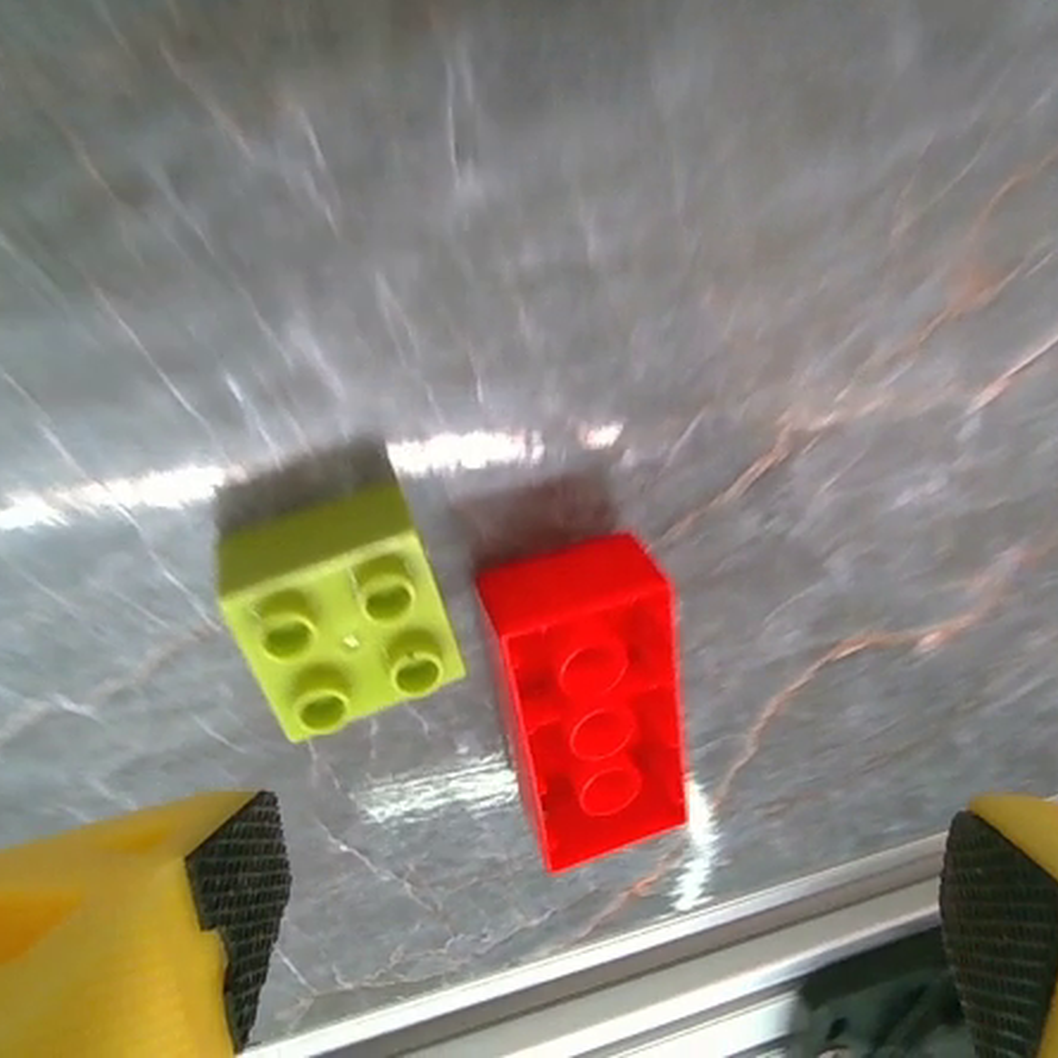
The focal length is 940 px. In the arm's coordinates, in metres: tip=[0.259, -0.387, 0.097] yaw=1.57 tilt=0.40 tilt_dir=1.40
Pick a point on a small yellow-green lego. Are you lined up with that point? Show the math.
Small yellow-green lego: pixel (331, 605)
Where the gripper would land: (425, 468)
Error right in the image: about -0.021 m
Error up in the image: about -0.011 m
Image right, in the arm's axes = (cos(yaw), sin(yaw)) = (cos(1.57), sin(1.57)) = (0.001, 1.000)
Image up, in the arm's axes = (-sin(yaw), cos(yaw)) = (-1.000, 0.001)
Move = error right * image right + error up * image up = -0.021 * (0.001, 1.000) + (-0.011) * (-1.000, 0.001) = (0.011, -0.021) m
Target = tip + move = (0.259, -0.387) + (0.011, -0.021) = (0.270, -0.408) m
Distance to move = sqrt(0.011^2 + (-0.021)^2) = 0.024 m
Lined up (within 0.02 m)? 0.024 >= 0.02, so no
